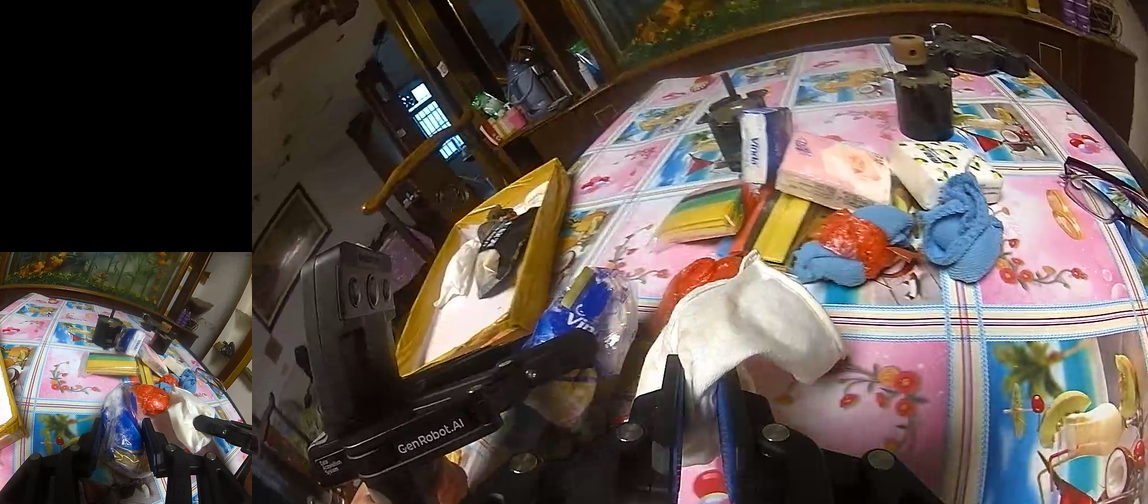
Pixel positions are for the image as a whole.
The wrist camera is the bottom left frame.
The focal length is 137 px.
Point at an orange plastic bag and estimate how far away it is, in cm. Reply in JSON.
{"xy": [153, 401], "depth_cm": 17.5}
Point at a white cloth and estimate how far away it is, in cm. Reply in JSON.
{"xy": [187, 418], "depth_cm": 13.9}
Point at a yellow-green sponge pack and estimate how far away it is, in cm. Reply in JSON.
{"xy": [112, 363], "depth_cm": 21.9}
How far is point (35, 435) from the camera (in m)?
0.118
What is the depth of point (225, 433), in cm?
11.0
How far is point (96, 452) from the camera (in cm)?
8.7
